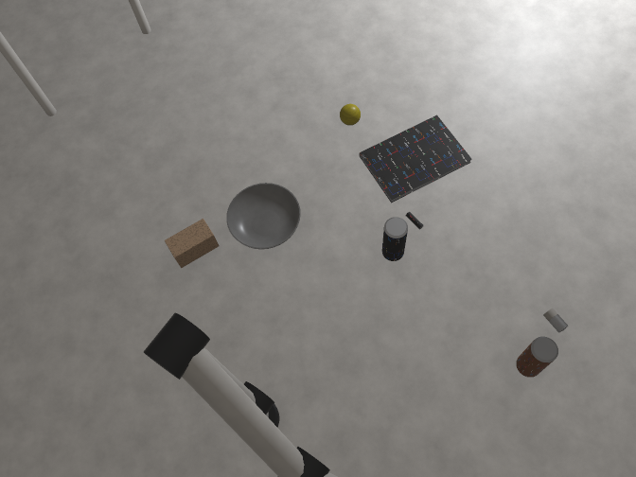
Query: Give me the range from the camera to the can located at column 395, row 238.
Result: Roughly 4.4 feet.
Query: Looking at this photo, what's the depth of the spot at pixel column 246, row 450?
Result: Roughly 4.2 feet.
Query: What's the distance from my viewpoint to the book located at column 415, row 158?
Result: Roughly 5.1 feet.
Query: Could you work out the distance between the box located at column 191, row 243 and the book located at column 415, row 158?
Result: Roughly 2.0 feet.
Query: Depth of the bowl located at column 263, row 216 from the viewer?
Result: Roughly 5.0 feet.
